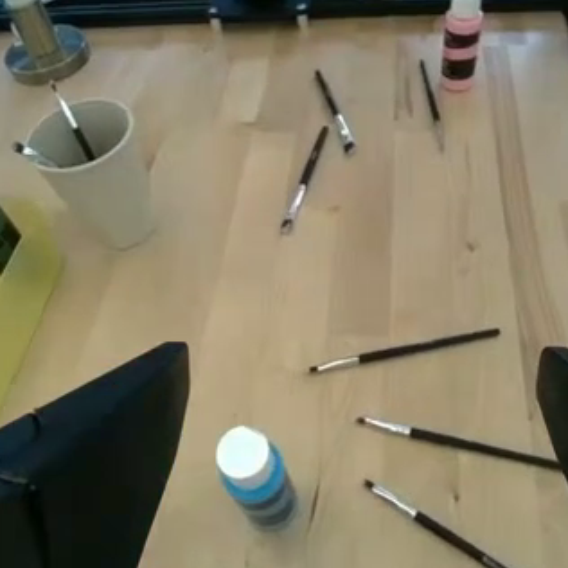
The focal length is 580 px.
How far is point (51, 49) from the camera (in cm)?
68.0
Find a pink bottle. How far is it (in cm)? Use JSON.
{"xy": [464, 17], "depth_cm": 53.4}
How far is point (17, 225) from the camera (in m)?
0.465
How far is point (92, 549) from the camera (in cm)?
7.2
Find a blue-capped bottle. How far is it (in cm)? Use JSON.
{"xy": [252, 468], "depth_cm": 28.5}
